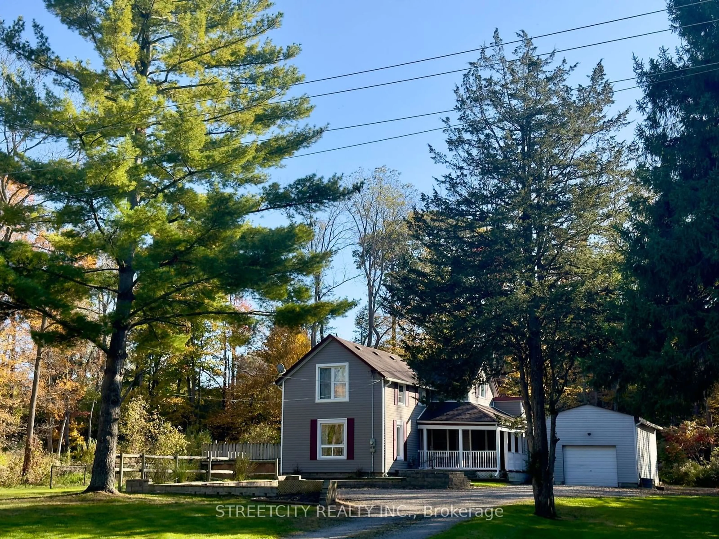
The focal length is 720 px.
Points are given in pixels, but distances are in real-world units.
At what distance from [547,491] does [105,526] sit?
392 inches

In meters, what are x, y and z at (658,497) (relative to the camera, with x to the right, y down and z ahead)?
(9.67, 7.39, 23.23)

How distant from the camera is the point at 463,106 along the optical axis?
2058cm

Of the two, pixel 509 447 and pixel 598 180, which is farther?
pixel 509 447

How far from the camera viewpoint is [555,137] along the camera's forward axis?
63.1 feet

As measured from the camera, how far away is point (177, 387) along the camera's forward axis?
42.7 m

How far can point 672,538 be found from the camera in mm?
14281

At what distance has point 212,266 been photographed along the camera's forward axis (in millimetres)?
16016

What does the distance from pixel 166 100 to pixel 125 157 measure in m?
4.37

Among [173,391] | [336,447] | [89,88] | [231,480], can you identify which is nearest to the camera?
[89,88]

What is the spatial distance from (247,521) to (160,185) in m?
8.74

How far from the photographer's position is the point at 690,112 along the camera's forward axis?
642 inches

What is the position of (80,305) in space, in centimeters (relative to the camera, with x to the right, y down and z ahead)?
(-1008, 131, 2598)

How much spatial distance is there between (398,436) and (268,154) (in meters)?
17.3

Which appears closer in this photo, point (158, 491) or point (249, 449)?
point (158, 491)

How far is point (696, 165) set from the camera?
16250 millimetres

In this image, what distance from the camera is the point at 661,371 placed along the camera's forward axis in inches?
606

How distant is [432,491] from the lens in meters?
23.7

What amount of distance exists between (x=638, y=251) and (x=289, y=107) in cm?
987

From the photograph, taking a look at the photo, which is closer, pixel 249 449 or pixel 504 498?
pixel 504 498

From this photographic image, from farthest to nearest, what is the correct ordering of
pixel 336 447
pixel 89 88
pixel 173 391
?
pixel 173 391 > pixel 336 447 > pixel 89 88

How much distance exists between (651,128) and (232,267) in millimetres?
10558

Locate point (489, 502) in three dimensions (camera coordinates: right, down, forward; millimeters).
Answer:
(3574, 6401, 19719)
